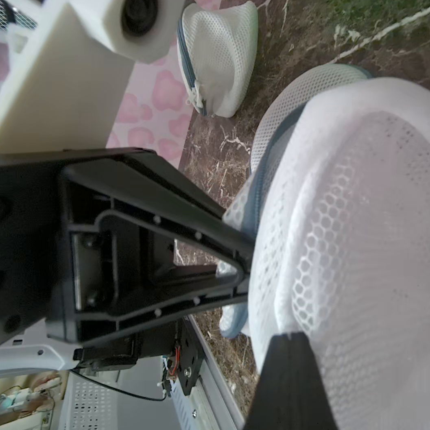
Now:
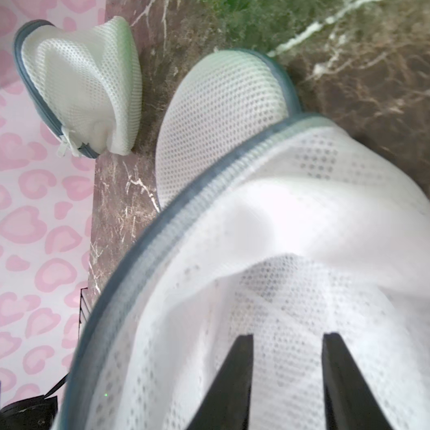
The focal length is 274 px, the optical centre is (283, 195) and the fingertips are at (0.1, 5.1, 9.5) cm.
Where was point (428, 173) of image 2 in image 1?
out of view
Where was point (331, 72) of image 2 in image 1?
out of view
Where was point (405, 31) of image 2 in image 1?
out of view
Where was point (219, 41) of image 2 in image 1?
[342, 20]
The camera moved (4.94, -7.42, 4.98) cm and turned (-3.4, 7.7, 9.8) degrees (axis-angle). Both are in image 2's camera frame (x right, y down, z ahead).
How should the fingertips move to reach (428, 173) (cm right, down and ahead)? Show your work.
Same point in image 1: out of view, so can't triangulate
Depth ≈ 12.0 cm
Right of the camera = (x - centre x) × depth / focal length = (428 - 283) × 12.0 / 274 = 6.4 cm
Down from the camera = (y - centre y) × depth / focal length = (173 - 195) × 12.0 / 274 = -1.0 cm
From the fingertips = (right, down, depth) - fingertips = (6.4, -1.0, 12.0) - (0.1, 5.1, 9.5) = (6.3, -6.1, 2.5) cm
Between the fingers? no
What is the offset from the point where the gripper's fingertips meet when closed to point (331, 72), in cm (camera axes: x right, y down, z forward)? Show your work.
Same point in image 1: out of view, so can't triangulate
Depth ≈ 15.8 cm
Right of the camera ≈ 2.8 cm
Down from the camera ≈ -6.6 cm
From the fingertips = (right, down, depth) - fingertips = (2.8, -6.6, 15.8) - (0.1, 5.1, 9.5) = (2.7, -11.7, 6.3) cm
Between the fingers? no
